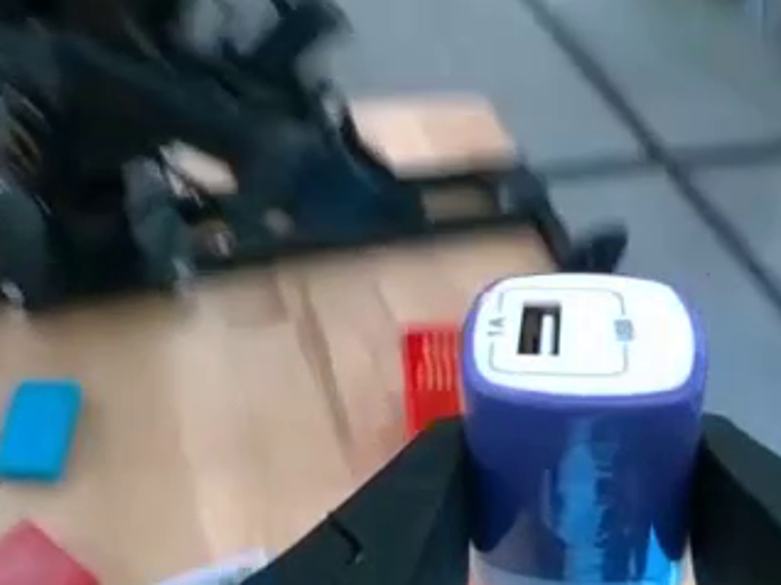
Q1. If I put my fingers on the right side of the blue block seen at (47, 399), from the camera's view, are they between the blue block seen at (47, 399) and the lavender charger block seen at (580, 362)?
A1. Yes

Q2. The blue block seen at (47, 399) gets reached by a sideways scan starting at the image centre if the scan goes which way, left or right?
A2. Left

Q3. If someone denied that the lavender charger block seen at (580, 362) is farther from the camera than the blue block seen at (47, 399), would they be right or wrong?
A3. Right

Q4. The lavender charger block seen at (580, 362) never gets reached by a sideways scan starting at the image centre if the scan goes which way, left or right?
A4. Left

